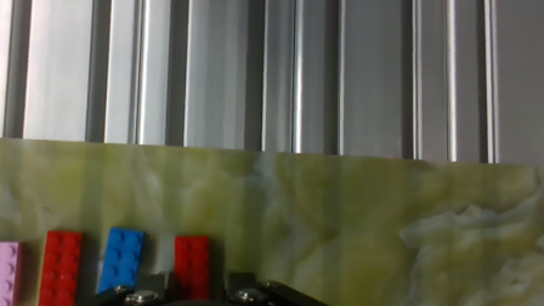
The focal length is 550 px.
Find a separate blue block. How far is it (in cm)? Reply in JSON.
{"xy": [124, 243], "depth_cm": 25.8}
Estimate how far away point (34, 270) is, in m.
0.26
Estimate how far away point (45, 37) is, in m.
0.28
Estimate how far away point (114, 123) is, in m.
0.28
